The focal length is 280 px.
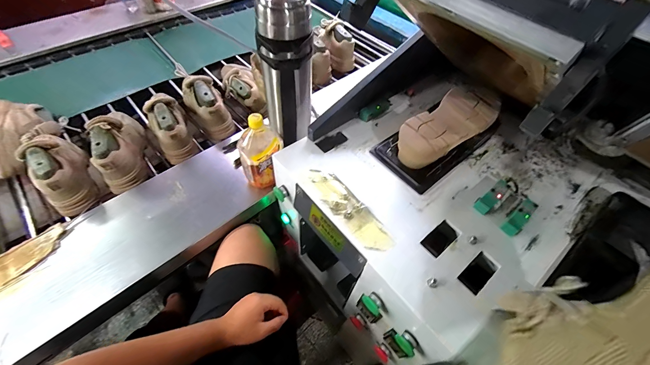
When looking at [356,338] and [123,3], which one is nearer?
[356,338]

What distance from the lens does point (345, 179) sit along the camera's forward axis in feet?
1.921

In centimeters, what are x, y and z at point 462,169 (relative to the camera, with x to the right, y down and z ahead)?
(30.3, -2.9, 61.7)

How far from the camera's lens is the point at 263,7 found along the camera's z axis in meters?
0.494

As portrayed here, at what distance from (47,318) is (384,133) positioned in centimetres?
79.9

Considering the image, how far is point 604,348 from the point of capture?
0.890 feet

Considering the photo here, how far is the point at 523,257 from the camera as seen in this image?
0.499m

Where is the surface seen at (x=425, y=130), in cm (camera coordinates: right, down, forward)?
(20.1, -10.5, 55.8)

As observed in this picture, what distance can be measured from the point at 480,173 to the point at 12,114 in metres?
1.305

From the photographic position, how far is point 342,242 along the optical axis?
1.775ft

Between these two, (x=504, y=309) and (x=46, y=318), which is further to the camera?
(x=46, y=318)

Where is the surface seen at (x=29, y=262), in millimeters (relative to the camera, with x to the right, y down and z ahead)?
(-635, 172, 599)

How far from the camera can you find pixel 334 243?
55.2cm

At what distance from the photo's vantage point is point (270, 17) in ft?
1.641

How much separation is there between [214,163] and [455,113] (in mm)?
633

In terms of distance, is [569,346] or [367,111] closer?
[569,346]

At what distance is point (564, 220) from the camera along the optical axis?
556 mm

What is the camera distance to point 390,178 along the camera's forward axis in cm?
59.2

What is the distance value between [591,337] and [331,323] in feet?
3.572

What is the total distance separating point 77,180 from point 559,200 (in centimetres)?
110.6

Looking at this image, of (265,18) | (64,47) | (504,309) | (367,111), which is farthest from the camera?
(64,47)

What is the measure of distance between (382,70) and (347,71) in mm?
573

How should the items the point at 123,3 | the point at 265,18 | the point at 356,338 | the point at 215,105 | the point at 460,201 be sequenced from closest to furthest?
the point at 265,18 → the point at 460,201 → the point at 215,105 → the point at 356,338 → the point at 123,3
